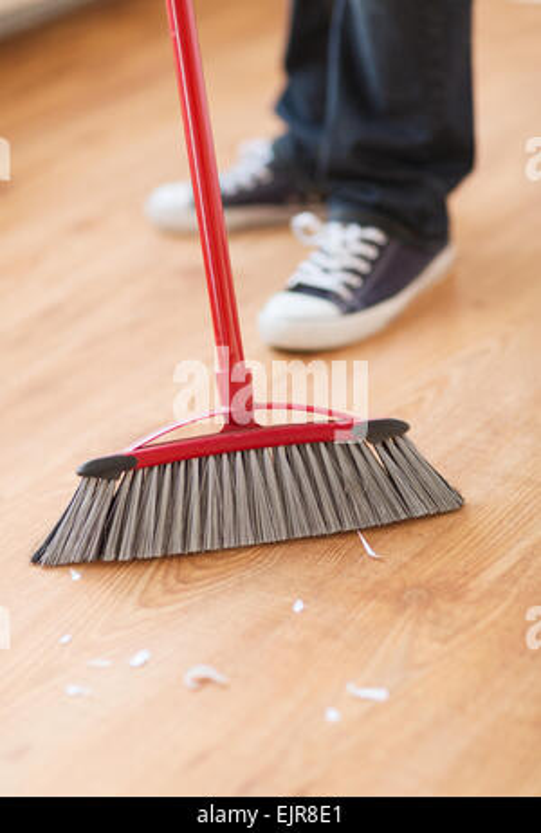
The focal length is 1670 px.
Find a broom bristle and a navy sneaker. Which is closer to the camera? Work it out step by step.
Broom bristle: pixel (246, 502), depth ≈ 137.6 cm
Navy sneaker: pixel (348, 285), depth ≈ 168.0 cm
Depths: 137.6 < 168.0
Closer to the camera: broom bristle
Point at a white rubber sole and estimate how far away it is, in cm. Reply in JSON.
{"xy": [350, 321], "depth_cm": 165.2}
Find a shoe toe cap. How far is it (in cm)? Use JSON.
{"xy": [296, 320], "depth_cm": 163.4}
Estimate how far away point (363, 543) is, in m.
1.378
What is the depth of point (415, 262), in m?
1.731
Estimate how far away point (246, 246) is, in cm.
188.7
